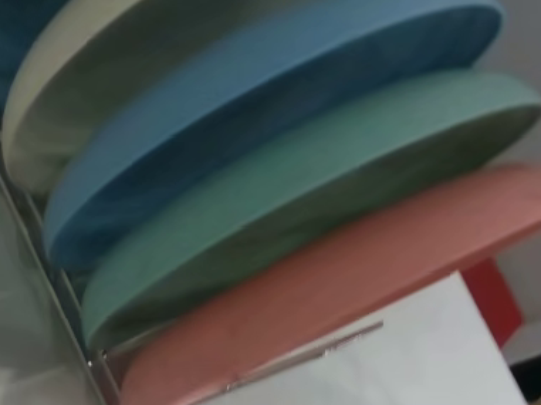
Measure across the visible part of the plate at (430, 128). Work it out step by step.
True span ≈ 15.4 cm
Opposite edges: (84, 297), (518, 82)
Span in the image = √((518 - 84)² + (297 - 82)²) = 484 px
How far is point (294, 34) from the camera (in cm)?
25.0
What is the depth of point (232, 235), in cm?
25.4
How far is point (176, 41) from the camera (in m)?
0.306
